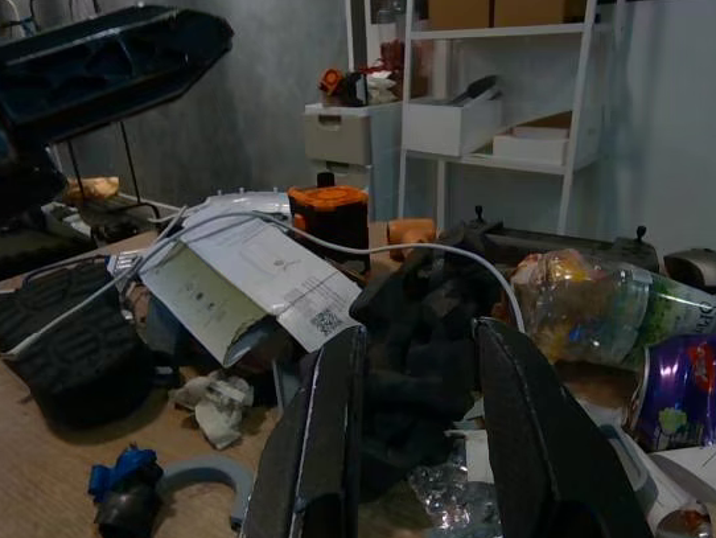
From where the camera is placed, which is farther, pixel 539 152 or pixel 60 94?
pixel 539 152

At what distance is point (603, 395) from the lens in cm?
35.4

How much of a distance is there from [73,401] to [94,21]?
10.19 inches

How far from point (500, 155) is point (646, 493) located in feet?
4.074

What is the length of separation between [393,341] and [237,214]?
19.5 centimetres

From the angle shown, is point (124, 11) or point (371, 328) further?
point (371, 328)

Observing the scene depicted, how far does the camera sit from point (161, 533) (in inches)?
10.77

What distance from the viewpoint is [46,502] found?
0.299m

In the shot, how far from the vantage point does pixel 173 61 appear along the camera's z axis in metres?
0.162

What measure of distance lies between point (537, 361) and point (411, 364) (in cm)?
21.2

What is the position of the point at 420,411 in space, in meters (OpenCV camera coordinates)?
(0.033, 0.074, 0.281)

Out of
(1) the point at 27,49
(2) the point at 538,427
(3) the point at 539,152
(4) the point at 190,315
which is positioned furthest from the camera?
(3) the point at 539,152

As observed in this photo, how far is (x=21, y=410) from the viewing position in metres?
0.379

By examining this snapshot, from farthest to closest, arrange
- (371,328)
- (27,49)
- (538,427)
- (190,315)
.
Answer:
(190,315), (371,328), (27,49), (538,427)

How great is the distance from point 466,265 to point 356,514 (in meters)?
0.317

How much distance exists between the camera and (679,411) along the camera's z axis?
0.270 meters

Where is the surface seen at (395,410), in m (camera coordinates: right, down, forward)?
(0.020, 0.073, 0.279)

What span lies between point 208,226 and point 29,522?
0.741 feet

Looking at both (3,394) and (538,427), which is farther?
(3,394)

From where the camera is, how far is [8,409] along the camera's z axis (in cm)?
38.2

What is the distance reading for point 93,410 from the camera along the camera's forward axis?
34.6 cm

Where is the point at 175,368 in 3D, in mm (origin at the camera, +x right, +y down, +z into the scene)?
(-132, 71, 393)

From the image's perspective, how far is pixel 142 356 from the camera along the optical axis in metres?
0.361
